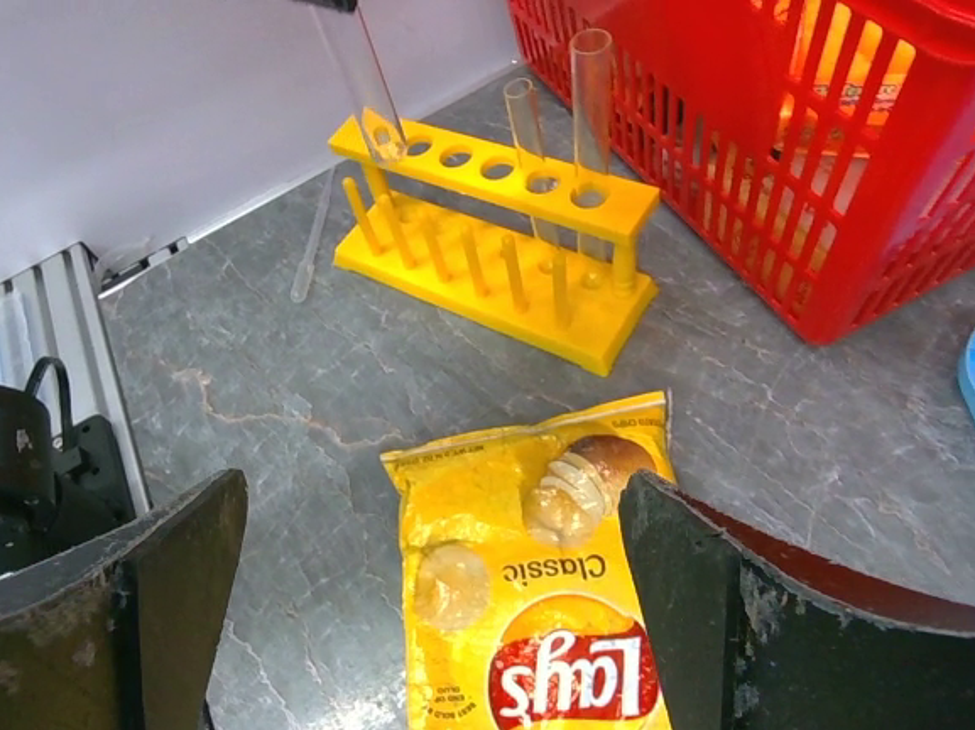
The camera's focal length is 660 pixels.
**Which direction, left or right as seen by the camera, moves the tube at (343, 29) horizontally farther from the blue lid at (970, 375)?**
Left.

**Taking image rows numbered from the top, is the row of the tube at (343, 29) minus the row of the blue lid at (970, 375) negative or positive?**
Negative.

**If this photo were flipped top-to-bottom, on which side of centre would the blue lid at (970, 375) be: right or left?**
Right.

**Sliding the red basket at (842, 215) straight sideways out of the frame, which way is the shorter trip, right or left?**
Right.

